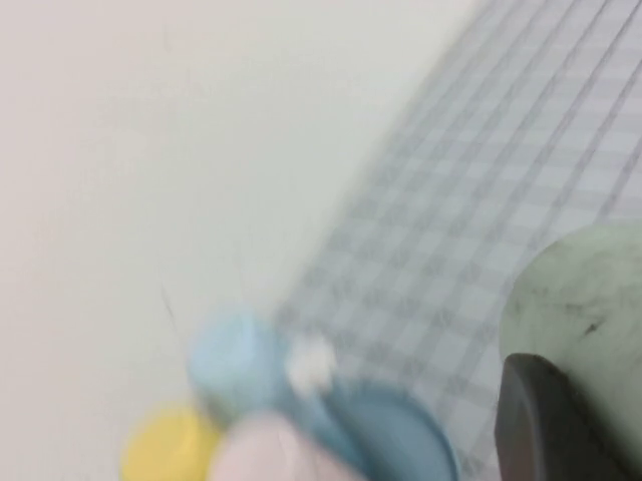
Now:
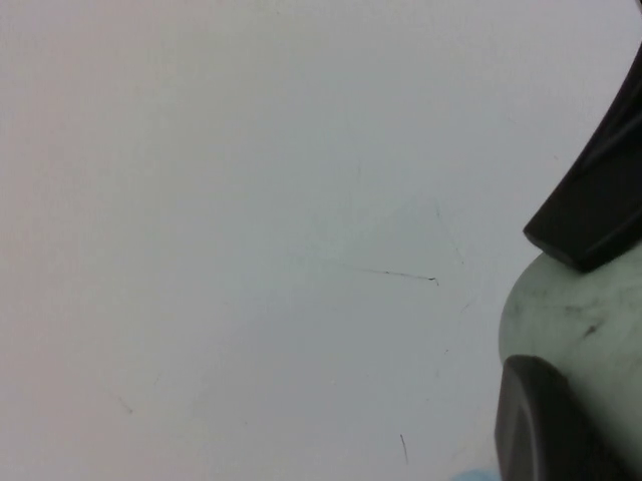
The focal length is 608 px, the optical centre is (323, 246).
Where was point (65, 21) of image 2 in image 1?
out of view
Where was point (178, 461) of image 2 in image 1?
out of view
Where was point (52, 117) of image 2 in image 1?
out of view
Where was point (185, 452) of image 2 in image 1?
out of view
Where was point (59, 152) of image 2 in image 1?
out of view
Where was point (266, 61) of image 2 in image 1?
out of view
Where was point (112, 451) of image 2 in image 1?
out of view
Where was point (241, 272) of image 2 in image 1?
out of view
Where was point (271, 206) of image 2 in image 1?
out of view
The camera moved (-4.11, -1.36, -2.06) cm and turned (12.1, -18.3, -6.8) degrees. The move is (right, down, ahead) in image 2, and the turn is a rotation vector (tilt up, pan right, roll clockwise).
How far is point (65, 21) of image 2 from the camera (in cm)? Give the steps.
Match in image 1: out of view, so can't triangulate
Depth: about 45.4 cm
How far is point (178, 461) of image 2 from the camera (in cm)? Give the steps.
Match in image 1: out of view, so can't triangulate
Depth: about 46.6 cm
